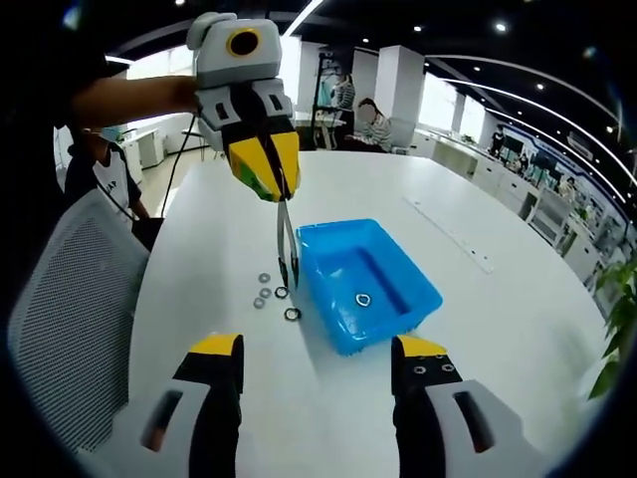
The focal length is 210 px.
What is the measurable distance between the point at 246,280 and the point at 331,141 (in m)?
2.384

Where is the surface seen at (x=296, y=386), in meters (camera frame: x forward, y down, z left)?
(0.165, 0.136, 0.022)

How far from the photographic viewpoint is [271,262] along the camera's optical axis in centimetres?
29.5

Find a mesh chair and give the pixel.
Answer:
[75,319]

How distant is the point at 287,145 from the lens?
0.132m

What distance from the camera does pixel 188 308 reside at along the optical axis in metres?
0.215

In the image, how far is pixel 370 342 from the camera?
6.77 inches

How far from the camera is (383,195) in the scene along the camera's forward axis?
515 millimetres

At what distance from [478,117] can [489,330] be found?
631.7cm

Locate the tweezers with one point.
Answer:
(282,240)

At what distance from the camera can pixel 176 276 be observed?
251 millimetres

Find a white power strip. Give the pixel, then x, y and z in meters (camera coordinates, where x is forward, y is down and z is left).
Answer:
[448,234], at (0.399, -0.020, -0.281)

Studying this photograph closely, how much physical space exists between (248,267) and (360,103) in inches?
93.51

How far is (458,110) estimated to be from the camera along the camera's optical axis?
3.921 m

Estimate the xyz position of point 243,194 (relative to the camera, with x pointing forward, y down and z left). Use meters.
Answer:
(0.457, -0.113, 0.177)

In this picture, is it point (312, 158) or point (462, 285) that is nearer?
point (462, 285)

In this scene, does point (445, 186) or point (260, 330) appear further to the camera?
point (445, 186)

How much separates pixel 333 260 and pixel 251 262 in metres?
0.120

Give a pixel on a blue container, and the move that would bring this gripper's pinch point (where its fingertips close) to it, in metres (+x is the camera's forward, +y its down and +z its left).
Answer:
(398, 270), offset (0.135, -0.027, -0.099)

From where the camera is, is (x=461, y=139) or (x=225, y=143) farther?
(x=461, y=139)

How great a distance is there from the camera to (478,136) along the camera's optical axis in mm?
3913
